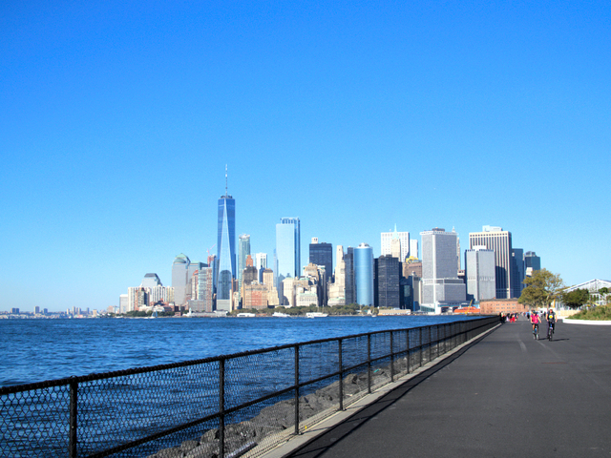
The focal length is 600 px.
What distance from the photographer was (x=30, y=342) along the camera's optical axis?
2918 inches

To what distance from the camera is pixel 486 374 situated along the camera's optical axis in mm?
16453

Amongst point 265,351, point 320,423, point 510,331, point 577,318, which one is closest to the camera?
point 265,351

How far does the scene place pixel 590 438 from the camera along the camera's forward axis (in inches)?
331

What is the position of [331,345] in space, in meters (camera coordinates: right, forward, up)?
(0.49, 11.12, -2.17)

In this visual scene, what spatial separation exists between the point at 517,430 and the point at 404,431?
5.60ft

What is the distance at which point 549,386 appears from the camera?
44.9 ft

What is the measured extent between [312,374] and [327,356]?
0.58 meters

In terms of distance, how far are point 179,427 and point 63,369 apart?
34111 millimetres

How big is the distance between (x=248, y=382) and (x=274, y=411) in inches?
145

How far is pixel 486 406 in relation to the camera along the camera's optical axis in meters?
11.1

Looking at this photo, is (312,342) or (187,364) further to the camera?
(312,342)

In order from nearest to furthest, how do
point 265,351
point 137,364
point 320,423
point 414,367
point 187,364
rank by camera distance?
point 187,364, point 265,351, point 320,423, point 414,367, point 137,364

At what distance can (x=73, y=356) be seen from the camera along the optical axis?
48.2m

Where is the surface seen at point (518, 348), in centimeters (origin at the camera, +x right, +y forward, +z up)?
(955, 2681, -536)

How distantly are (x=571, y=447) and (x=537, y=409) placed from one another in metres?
2.98

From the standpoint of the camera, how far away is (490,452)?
7.70 meters

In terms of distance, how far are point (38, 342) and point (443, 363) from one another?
66236mm

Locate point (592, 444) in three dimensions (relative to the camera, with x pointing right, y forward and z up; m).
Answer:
(3.86, 8.05, -2.90)

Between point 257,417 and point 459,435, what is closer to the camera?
point 459,435

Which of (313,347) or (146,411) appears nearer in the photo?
(146,411)

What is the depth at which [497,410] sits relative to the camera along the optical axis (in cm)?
1070

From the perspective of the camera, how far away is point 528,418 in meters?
9.95
